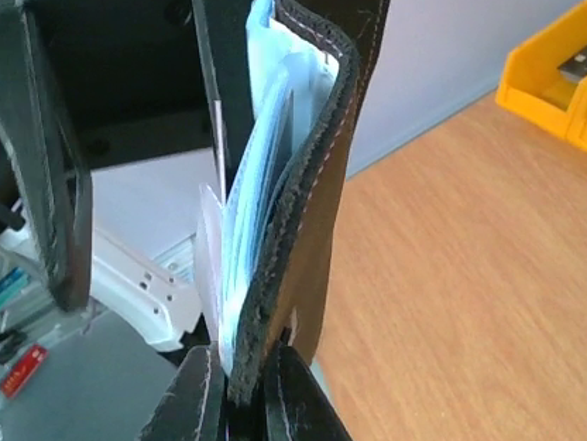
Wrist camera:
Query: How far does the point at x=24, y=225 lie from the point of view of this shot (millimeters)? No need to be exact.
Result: 446 mm.
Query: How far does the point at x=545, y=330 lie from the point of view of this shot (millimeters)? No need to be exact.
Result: 543 mm.
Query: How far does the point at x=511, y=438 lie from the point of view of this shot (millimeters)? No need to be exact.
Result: 498 mm.
